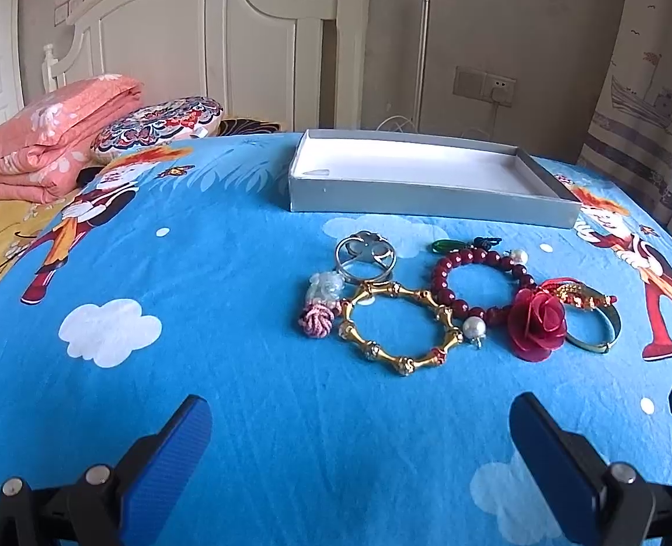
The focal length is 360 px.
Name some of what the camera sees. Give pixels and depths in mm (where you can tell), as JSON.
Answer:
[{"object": "red bead bracelet", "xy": [479, 281]}, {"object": "grey box", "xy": [421, 200], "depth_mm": 302}, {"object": "blue bedsheet", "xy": [257, 427], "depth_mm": 154}, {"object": "rose", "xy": [538, 322], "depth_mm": 179}, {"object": "gold bracelet", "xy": [400, 329]}]

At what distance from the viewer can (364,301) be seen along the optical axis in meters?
0.222

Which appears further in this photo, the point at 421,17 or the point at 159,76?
the point at 159,76

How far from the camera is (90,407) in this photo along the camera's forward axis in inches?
6.03

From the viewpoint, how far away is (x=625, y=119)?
52.7 centimetres

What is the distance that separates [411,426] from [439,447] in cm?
1.7

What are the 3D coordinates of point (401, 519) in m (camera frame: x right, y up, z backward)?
(0.025, -0.099, -0.119)

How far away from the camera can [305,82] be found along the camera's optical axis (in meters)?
0.955

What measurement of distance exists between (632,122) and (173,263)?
84.5cm

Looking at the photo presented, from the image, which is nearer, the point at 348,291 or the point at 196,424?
the point at 196,424

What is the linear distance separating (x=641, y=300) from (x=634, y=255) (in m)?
0.091

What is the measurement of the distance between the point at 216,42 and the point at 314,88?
375 mm

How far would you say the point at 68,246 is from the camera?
11.06 inches

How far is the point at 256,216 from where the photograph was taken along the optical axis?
30.7 cm

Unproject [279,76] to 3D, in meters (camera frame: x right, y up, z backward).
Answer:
(-0.176, 0.593, -0.961)

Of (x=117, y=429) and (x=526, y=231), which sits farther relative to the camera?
(x=526, y=231)

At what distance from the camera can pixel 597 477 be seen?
5.4 centimetres

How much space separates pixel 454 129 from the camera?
0.953 metres
